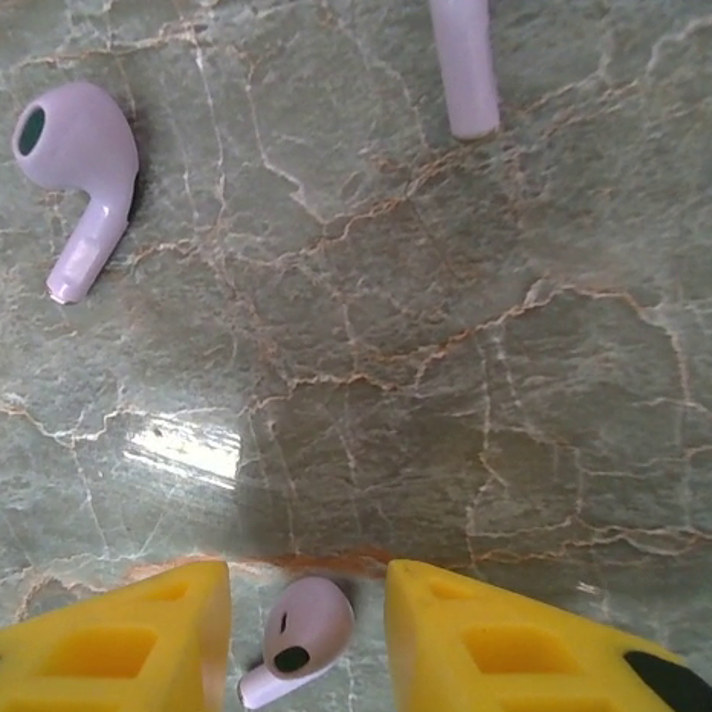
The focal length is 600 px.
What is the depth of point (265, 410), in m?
0.095
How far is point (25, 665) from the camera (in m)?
0.061
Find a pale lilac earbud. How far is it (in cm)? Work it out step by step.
Pixel: (306, 627)
Opposite edges: (264, 633), (333, 663)
Size in the image = sqrt((333 - 264)**2 + (663 - 633)**2) = 75 px
Physical size ~ 1.1 cm
Distance from the camera = focal length * physical size / size in the image = 600 * 1.1 / 75 = 8.8 cm
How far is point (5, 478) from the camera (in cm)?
11.4
